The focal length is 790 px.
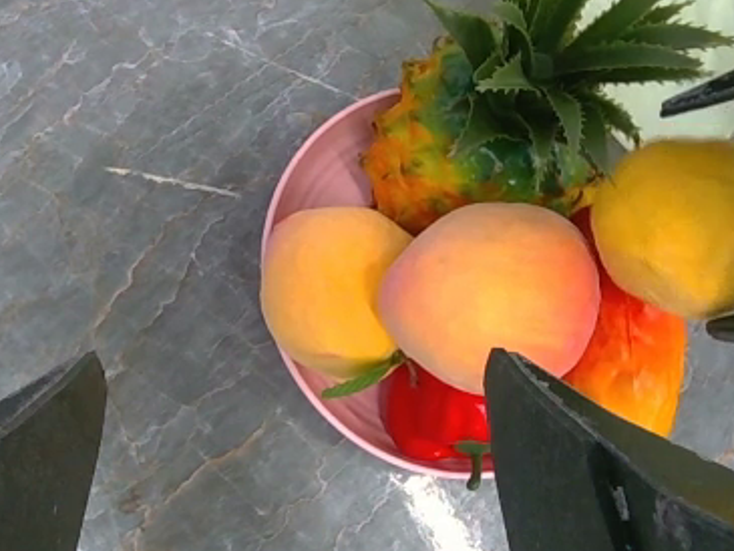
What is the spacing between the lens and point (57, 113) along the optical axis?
0.381 meters

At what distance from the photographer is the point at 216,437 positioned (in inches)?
14.60

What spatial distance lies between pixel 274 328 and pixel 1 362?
5.11 inches

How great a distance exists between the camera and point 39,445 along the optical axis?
0.108 metres

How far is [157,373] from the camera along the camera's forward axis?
36.9cm

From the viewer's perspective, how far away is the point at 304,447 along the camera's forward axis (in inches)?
15.03

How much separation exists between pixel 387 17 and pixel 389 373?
21.2cm

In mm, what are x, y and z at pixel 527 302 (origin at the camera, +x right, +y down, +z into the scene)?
(54, 9, 272)

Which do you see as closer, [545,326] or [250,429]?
[545,326]

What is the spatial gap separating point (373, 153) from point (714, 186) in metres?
0.155

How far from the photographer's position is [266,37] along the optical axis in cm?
42.2

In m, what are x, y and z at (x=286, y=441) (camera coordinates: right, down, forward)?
(-0.039, 0.080, 0.380)

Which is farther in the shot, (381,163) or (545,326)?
(381,163)

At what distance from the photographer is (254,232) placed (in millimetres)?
398

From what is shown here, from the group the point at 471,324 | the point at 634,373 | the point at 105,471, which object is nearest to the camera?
the point at 471,324

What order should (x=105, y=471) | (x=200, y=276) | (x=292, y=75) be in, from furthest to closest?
1. (x=292, y=75)
2. (x=200, y=276)
3. (x=105, y=471)

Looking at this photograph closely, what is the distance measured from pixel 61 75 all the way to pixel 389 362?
0.220 metres

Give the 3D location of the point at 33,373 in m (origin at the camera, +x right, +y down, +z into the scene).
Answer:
(-0.155, 0.045, 0.353)

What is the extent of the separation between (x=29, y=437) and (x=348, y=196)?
308 millimetres

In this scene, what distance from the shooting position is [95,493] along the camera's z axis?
0.350 metres

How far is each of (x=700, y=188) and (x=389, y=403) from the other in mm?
173

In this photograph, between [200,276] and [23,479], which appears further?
[200,276]

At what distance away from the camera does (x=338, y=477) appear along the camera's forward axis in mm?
384
